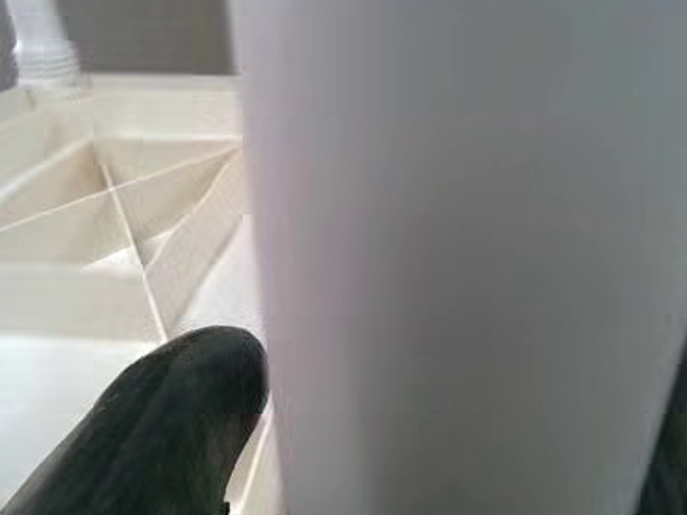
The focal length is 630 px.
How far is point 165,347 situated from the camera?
0.269 ft

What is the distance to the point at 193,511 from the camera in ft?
0.23

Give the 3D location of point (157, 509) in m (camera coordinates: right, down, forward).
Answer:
(-0.019, 0.025, 0.063)

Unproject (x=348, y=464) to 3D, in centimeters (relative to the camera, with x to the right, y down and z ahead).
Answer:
(0.1, 2.3, 6.9)

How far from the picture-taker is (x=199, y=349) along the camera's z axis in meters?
0.08

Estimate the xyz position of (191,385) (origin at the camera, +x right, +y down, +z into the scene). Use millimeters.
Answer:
(-17, 15, 74)

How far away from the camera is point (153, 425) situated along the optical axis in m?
0.07

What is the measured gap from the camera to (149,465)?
0.06 metres

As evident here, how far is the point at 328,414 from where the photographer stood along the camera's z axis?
0.07 m

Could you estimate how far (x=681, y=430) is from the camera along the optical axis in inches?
2.71

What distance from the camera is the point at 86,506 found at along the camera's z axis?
0.193 ft

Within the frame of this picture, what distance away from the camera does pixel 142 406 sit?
0.228ft
